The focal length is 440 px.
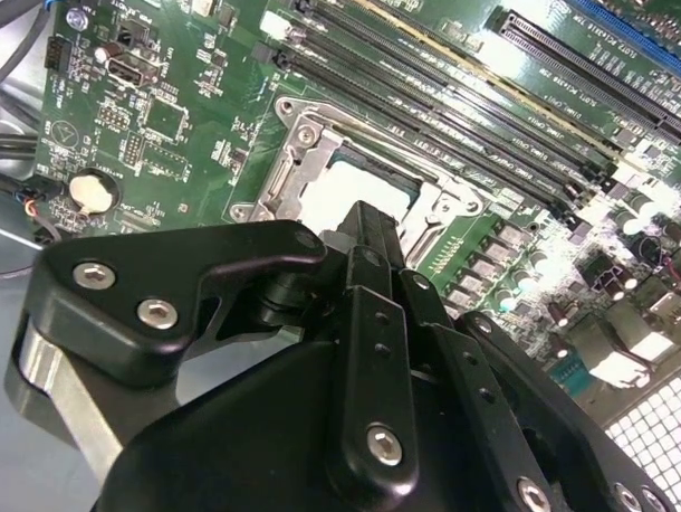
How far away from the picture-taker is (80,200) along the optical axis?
8.28 inches

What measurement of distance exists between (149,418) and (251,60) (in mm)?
154

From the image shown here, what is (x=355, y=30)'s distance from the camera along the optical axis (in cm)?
16.9

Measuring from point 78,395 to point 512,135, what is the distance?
7.13 inches

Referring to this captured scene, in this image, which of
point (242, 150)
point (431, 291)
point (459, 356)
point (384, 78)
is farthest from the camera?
point (242, 150)

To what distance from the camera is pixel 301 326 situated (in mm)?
117

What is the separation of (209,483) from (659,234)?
23.2cm

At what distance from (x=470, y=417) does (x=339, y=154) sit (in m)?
0.14

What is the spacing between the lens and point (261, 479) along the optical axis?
58mm

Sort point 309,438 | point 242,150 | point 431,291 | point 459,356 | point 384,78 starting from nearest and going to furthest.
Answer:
point 309,438, point 459,356, point 431,291, point 384,78, point 242,150

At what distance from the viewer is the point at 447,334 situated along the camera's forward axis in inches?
3.92

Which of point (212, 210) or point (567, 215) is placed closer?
point (567, 215)

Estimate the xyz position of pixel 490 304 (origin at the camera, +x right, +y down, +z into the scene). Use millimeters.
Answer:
(80, 26, 237)

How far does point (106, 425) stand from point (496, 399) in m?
0.07

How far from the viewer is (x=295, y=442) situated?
66 mm

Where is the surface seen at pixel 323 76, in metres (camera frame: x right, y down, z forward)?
(-0.007, -0.073, 0.179)

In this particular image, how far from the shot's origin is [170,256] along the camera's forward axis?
83 mm

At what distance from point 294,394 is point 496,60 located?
0.16 metres

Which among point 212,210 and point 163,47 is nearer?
point 163,47

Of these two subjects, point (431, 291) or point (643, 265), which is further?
point (643, 265)

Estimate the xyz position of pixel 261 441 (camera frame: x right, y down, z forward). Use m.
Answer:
(-0.011, 0.027, 0.063)

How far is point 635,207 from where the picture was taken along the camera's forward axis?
198 millimetres

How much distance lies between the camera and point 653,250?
0.657 ft
